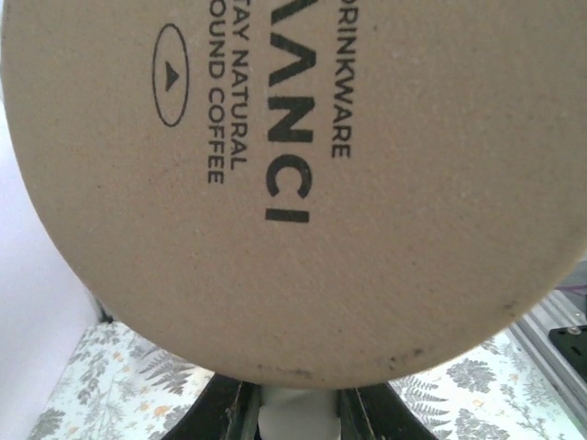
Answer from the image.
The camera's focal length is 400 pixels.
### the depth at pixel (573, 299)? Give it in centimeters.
I'd say 64.6cm.

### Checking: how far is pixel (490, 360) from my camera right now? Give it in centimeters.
That's 57.4cm.

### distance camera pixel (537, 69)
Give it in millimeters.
Its depth is about 50mm.

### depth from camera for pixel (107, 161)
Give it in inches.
I'd estimate 2.4in.

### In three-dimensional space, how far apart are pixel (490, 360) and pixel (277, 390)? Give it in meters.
It's about 0.609m.

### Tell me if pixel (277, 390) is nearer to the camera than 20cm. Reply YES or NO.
YES

